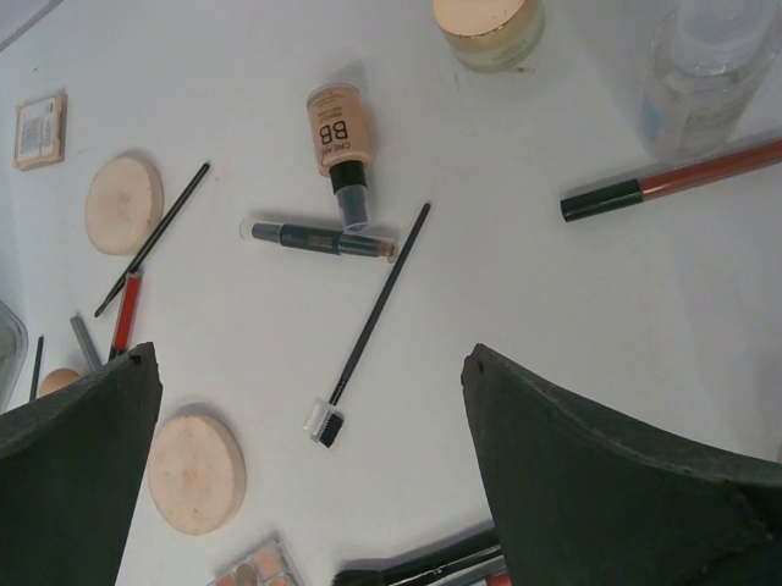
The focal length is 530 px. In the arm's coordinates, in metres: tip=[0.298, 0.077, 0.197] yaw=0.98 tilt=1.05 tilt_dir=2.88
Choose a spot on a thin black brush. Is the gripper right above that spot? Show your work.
Thin black brush: at (325, 420)
Where the gripper would land: (471, 342)
Offset right in the image ≈ -0.098 m
Offset up in the image ≈ -0.054 m
Image right, in the arm's axes = (cos(yaw), sin(yaw)) = (cos(0.98), sin(0.98)) = (0.557, 0.830)
Image up, in the arm's axes = (-sin(yaw), cos(yaw)) = (-0.830, 0.557)
Move = offset right × image right + offset up × image up = -0.098 × (0.557, 0.830) + (-0.054) × (-0.830, 0.557) = (-0.010, -0.111) m
New position = tip + move = (0.298, 0.077) + (-0.010, -0.111) = (0.288, -0.034) m
Distance to move = √((-0.010)² + (-0.111)²) = 0.111 m
Lined up (within 0.02 m)? 0.111 ≥ 0.02, so no
